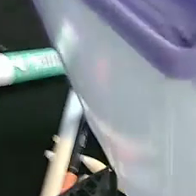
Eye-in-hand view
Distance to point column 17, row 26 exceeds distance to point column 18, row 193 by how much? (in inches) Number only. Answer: 1.8
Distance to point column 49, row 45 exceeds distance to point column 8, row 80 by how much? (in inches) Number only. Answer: 2.0
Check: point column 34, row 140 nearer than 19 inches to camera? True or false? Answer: True
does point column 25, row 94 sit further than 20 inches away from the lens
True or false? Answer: False
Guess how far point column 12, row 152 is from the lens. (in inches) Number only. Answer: 10.6
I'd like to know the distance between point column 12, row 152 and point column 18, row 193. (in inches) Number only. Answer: 1.1
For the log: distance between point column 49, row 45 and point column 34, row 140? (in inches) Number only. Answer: 3.3
